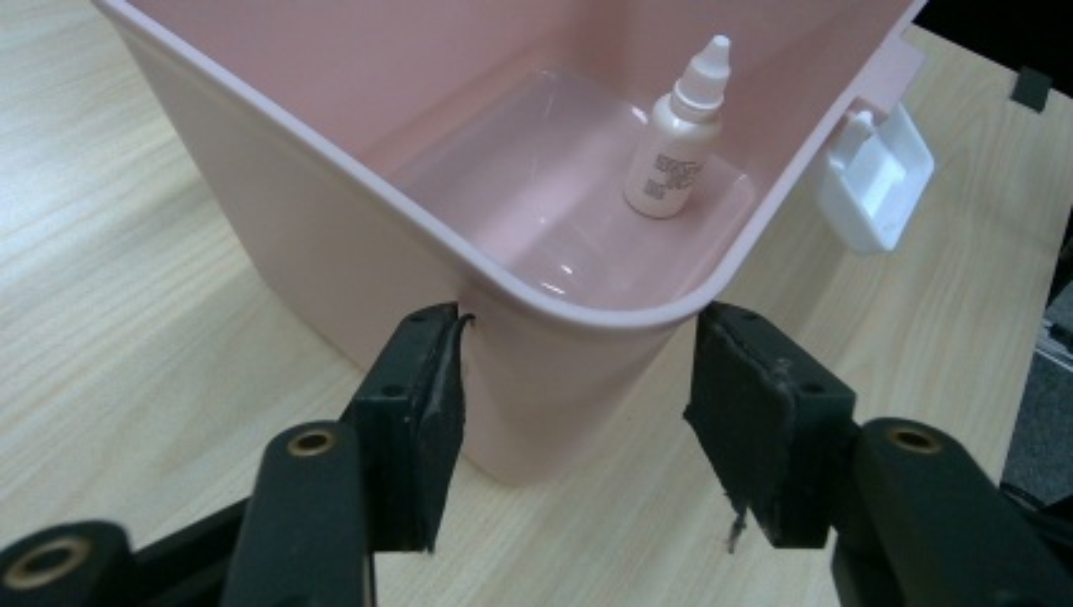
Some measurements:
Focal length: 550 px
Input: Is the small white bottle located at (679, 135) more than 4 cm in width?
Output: no
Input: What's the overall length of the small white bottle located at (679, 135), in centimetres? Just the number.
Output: 8.2
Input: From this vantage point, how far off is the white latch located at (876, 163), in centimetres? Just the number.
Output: 13.8
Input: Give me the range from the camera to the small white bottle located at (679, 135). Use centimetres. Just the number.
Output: 22.4
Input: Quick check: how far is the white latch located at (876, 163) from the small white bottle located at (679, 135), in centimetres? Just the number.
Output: 9.6
